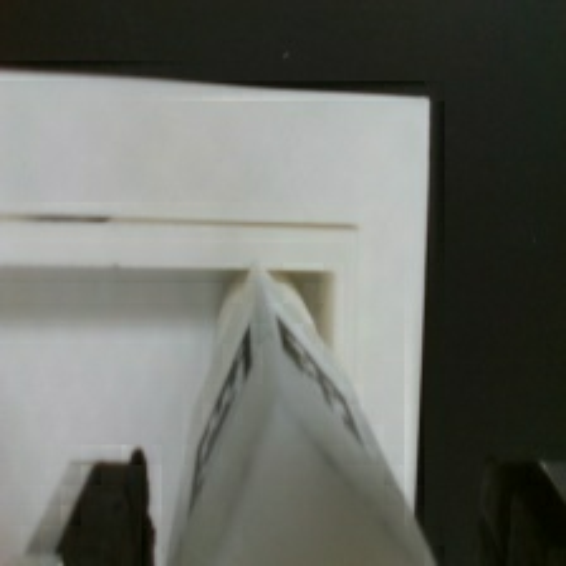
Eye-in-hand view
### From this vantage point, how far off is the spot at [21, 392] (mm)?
around 133 millimetres

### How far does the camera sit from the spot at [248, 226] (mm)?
around 111 millimetres

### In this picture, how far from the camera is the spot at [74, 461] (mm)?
around 138 millimetres

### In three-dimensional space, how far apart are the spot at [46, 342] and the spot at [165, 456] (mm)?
around 44 millimetres

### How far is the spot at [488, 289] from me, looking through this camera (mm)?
around 154 millimetres

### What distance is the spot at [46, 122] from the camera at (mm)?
around 102 millimetres

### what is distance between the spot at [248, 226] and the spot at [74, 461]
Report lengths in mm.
around 80 millimetres

